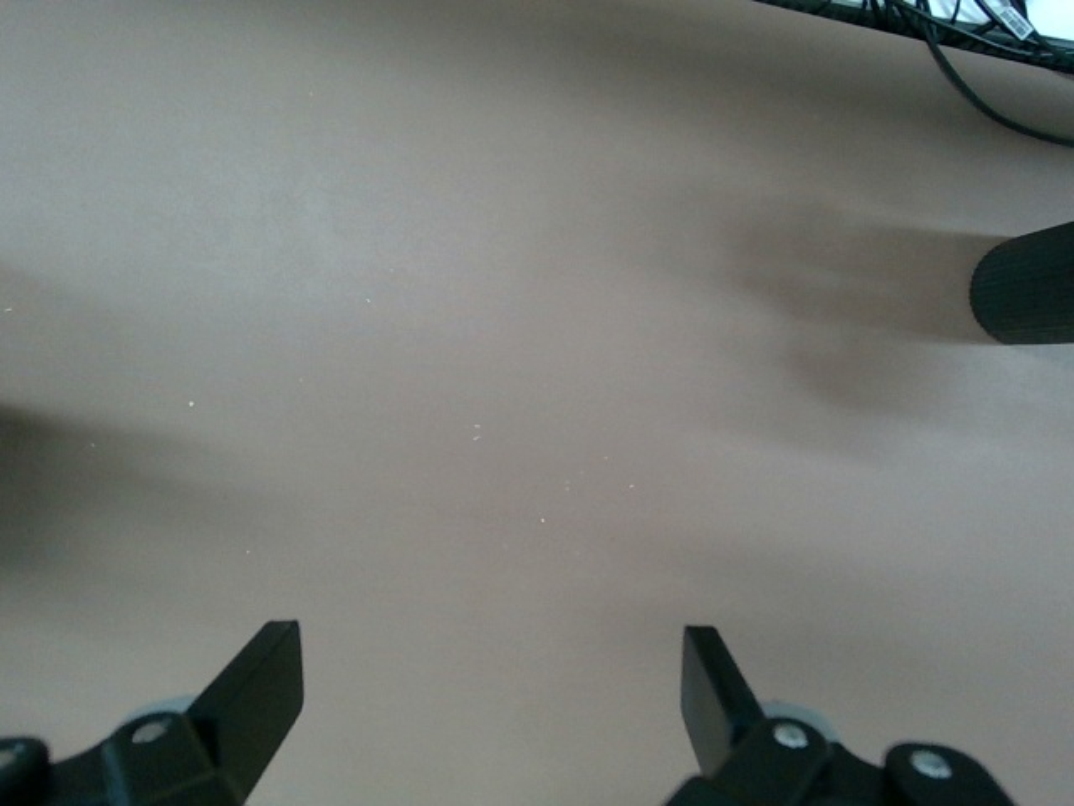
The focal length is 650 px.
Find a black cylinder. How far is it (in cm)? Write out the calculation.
Location: (1024, 281)
Endpoints: (1021, 237), (1021, 343)
Size in the image = 343 - 237 = 106 px
Physical size ≈ 8.8 cm
Distance = focal length · physical size / size in the image = 650 · 8.8 / 106 = 54.0 cm
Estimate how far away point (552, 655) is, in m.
0.61
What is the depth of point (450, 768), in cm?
62.0
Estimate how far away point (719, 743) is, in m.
0.12
